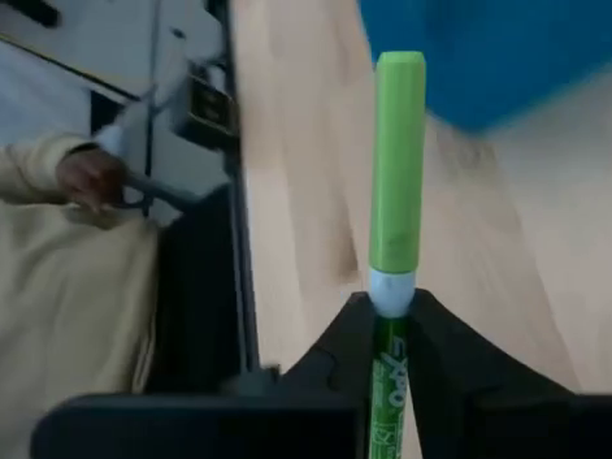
Along its longest axis, the green cap measures 1.7 inches.
